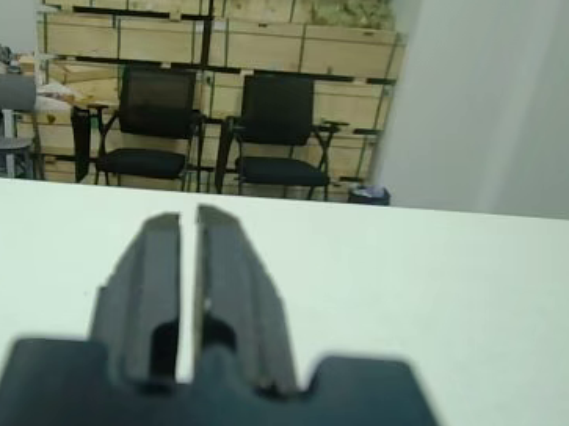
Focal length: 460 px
Estimate depth: the point at x=445, y=122. Round it. -> 2.8 meters
Does the camera see the point at x=22, y=323 at a greater distance than the point at x=82, y=28? -> nope
What distance is the point at x=325, y=2 from the camera at? Round it. -> 2.9 meters
Which is the more distant of the point at x=267, y=35 and the point at x=254, y=221? -> the point at x=267, y=35
